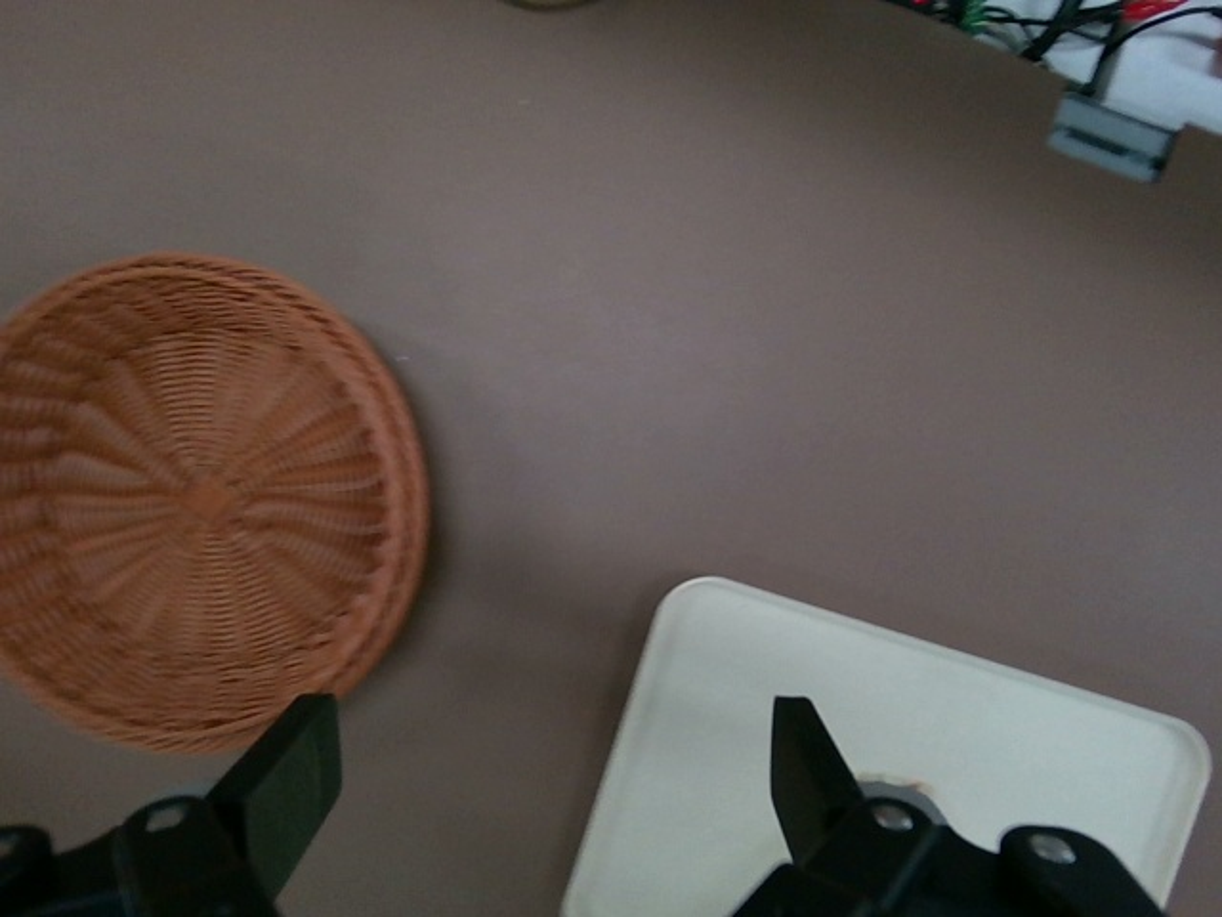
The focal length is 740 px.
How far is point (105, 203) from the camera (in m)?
0.479
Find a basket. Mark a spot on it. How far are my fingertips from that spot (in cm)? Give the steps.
Where the fingertips would meet: pixel (561, 705), depth ≈ 16.3 cm
Basket: pixel (214, 488), depth ≈ 46.9 cm
Forward = object depth - fingertip depth = 46.9 - 16.3 = 30.6 cm
Right of the fingertips ≈ -24.4 cm
Down from the fingertips ≈ -4.0 cm
Straight-line distance = √(forward² + right² + down²) = √(30.6² + (-24.4)² + (-4.0)²) = 39.3 cm
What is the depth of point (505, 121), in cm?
47.7
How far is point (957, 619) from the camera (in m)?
0.487
